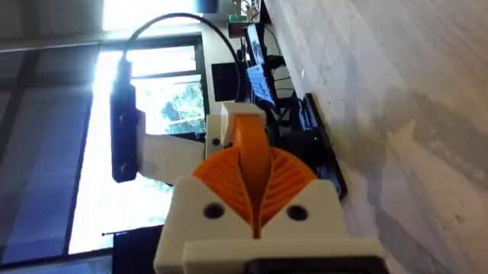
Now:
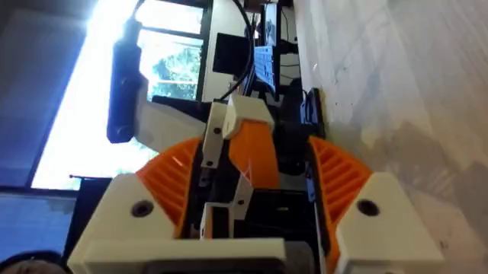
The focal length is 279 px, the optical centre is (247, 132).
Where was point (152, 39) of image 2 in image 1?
[156, 86]
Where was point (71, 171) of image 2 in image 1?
[102, 230]
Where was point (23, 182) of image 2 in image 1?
[60, 250]
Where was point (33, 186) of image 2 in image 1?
[70, 252]
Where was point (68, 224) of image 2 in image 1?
out of view
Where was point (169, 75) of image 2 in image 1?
[178, 115]
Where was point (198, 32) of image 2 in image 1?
[194, 68]
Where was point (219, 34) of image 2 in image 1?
[213, 65]
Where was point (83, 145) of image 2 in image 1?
[110, 201]
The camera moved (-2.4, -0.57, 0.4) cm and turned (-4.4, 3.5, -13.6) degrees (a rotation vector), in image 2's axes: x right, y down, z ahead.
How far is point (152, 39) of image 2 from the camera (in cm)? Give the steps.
In image 1: (156, 86)
Lens distortion: small
Without the rotation = (156, 86) rotated by (4.4, -3.5, 13.6) degrees = (152, 39)
Parallax in x = 152 - 152 = 0 px, too small to triangulate
Estimated depth ≈ 224.8 cm
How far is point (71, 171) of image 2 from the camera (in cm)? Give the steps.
In image 1: (102, 230)
Lens distortion: small
Without the rotation = (102, 230) rotated by (4.4, -3.5, 13.6) degrees = (66, 171)
Parallax in x = 66 - 71 = -5 px, too small to triangulate
Estimated depth ≈ 169.0 cm
